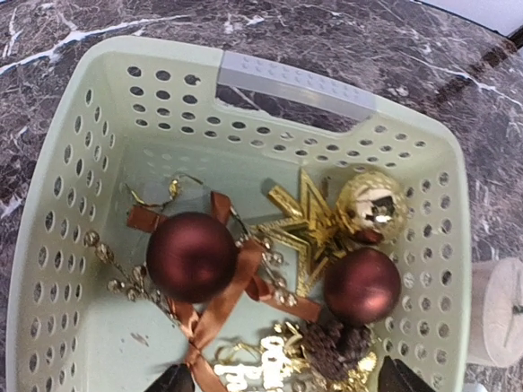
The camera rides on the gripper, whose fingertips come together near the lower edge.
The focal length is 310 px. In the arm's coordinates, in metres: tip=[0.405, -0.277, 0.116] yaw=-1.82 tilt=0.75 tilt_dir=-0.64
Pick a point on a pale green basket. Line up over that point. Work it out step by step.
Pale green basket: pixel (78, 365)
Going straight down, the gripper lands at: (236, 342)
Error right in the picture ≈ -0.095 m
Error up in the picture ≈ -0.017 m
Picture right, in the arm's axes = (cos(yaw), sin(yaw)) = (cos(-1.82), sin(-1.82)) = (-0.247, -0.969)
Picture up, in the arm's axes = (-sin(yaw), cos(yaw)) = (0.969, -0.247)
Move = error right · picture right + error up · picture up = -0.095 · (-0.247, -0.969) + (-0.017) · (0.969, -0.247) = (0.007, 0.096) m
New position = tip + move = (0.405, -0.277) + (0.007, 0.096) = (0.412, -0.181) m
Distance to move = √(0.007² + 0.096²) = 0.096 m
Lined up before moving (within 0.02 m)? 0.096 ≥ 0.02, so no
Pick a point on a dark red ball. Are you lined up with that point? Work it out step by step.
Dark red ball: pixel (192, 250)
Going straight down, the gripper lands at: (236, 342)
Error right in the picture ≈ -0.029 m
Error up in the picture ≈ 0.049 m
Picture right, in the arm's axes = (cos(yaw), sin(yaw)) = (cos(-1.82), sin(-1.82)) = (-0.247, -0.969)
Picture up, in the arm's axes = (-sin(yaw), cos(yaw)) = (0.969, -0.247)
Move = error right · picture right + error up · picture up = -0.029 · (-0.247, -0.969) + 0.049 · (0.969, -0.247) = (0.055, 0.016) m
New position = tip + move = (0.405, -0.277) + (0.055, 0.016) = (0.460, -0.261) m
Distance to move = √(0.055² + 0.016²) = 0.057 m
Lined up (within 0.02 m)? 0.057 ≥ 0.02, so no
